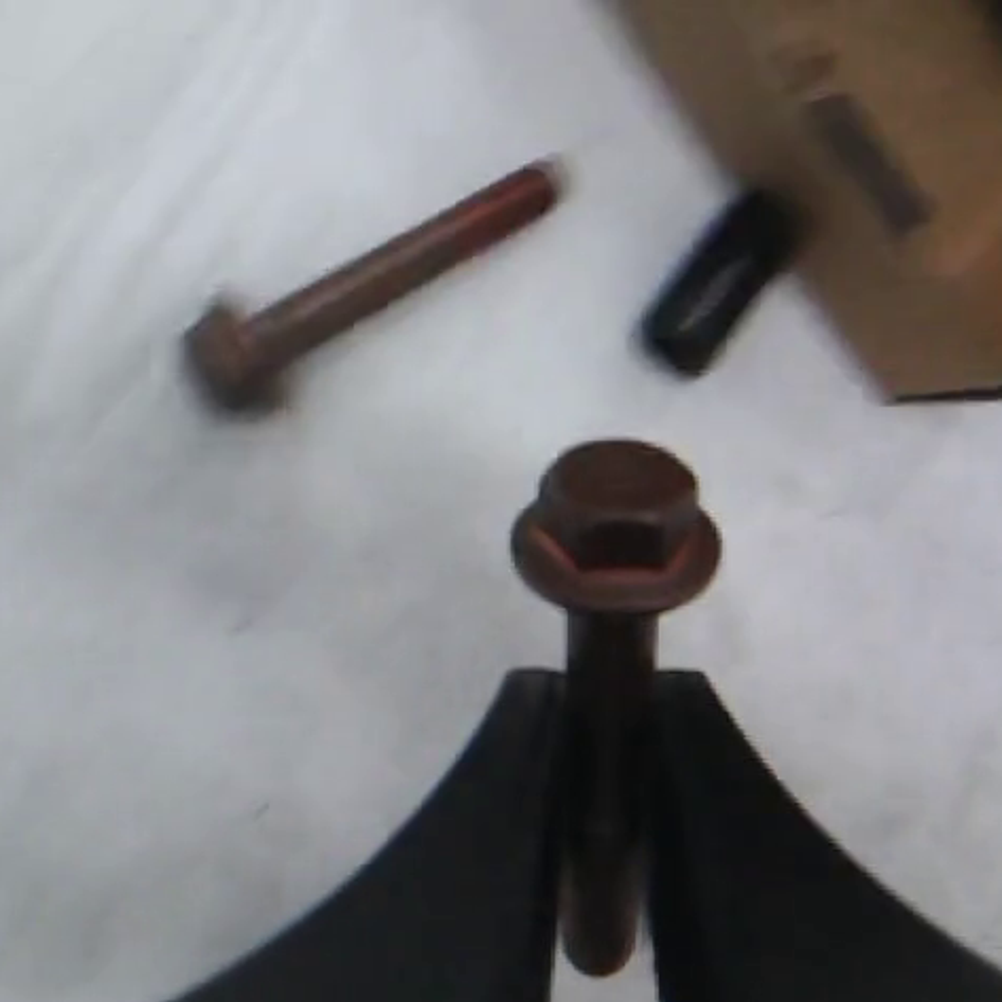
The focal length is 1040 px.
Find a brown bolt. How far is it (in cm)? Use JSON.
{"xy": [240, 354], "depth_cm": 19.2}
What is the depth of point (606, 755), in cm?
10.4
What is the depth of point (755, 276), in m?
0.238
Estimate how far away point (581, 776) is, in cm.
10.6
